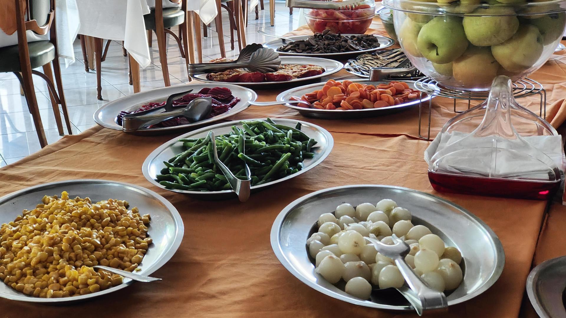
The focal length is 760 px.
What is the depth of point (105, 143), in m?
1.60
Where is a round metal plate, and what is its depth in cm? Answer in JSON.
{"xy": [422, 212], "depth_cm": 121.4}
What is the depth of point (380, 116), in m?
1.73
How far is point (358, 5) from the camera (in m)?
2.57
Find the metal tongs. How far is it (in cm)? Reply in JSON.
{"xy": [243, 61], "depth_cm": 205.4}
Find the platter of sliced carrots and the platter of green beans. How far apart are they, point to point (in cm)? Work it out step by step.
Platter of sliced carrots: pixel (353, 98), depth ≈ 170.7 cm
Platter of green beans: pixel (237, 150), depth ≈ 137.7 cm
Difference across the image ≈ 27.0 cm
Depth difference = 170.7 - 137.7 = 33.0 cm
Total distance = √(difference across the image² + depth difference²) = √(27.0² + 33.0²) = 42.6 cm
